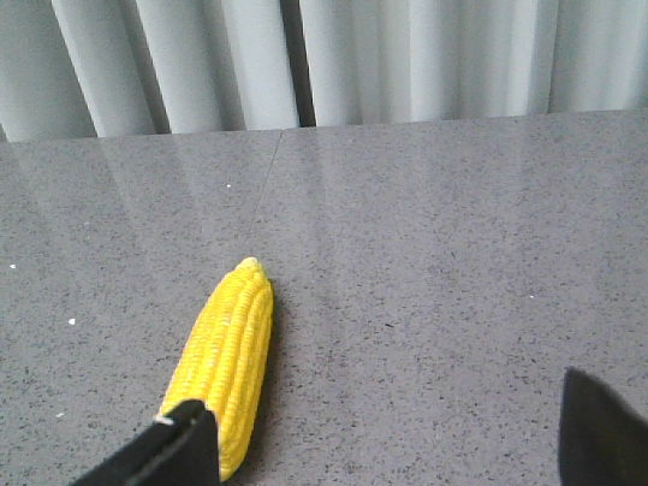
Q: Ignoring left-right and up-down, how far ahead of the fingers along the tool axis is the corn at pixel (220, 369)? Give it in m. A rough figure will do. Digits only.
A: 0.18
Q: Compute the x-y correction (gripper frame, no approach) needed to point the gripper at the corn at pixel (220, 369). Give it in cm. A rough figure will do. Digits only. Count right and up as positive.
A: (-9, -9)
